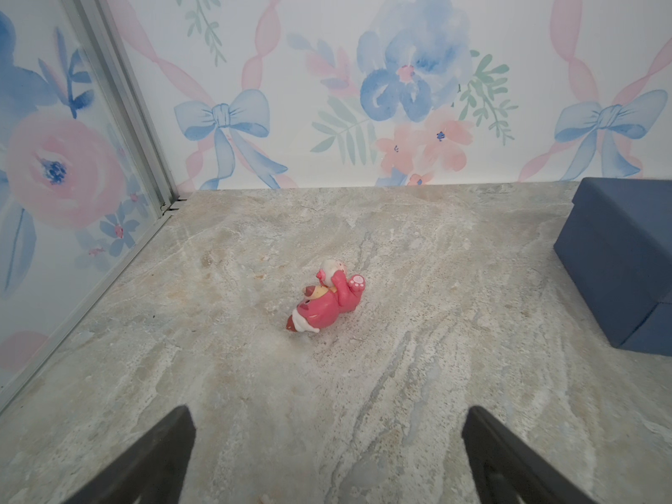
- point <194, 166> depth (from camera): 47.1 cm
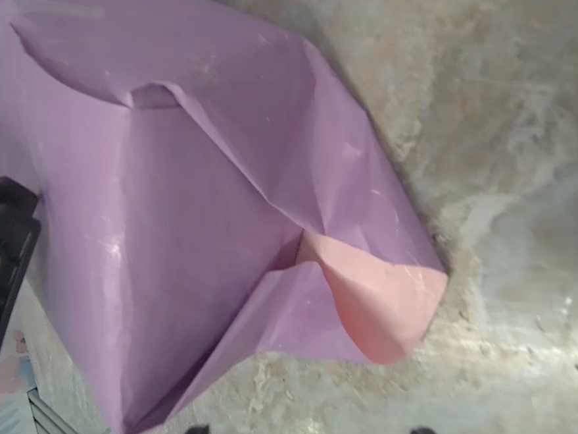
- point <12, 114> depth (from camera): 16.7 cm
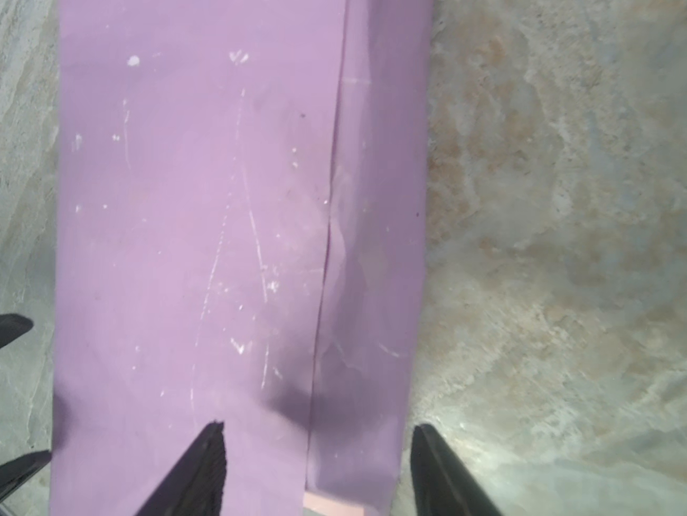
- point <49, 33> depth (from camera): 24.7 cm
